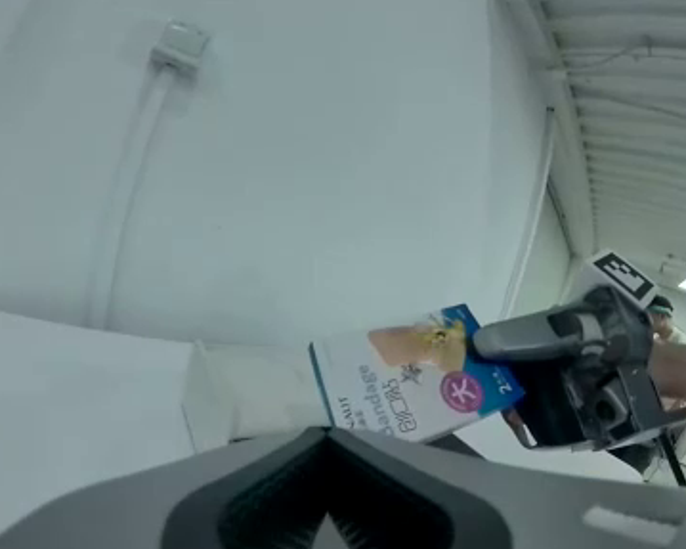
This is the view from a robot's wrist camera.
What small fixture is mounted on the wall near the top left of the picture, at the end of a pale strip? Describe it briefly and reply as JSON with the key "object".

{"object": "small white box-shaped fitting, like an electrical outlet or switch box"}

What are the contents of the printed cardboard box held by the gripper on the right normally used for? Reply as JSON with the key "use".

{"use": "covering and protecting small cuts or wounds"}

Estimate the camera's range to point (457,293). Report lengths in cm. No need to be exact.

124cm.

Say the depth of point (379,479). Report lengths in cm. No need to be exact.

7cm.

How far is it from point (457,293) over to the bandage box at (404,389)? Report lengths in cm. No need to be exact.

117cm.

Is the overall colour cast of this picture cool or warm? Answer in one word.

Cool

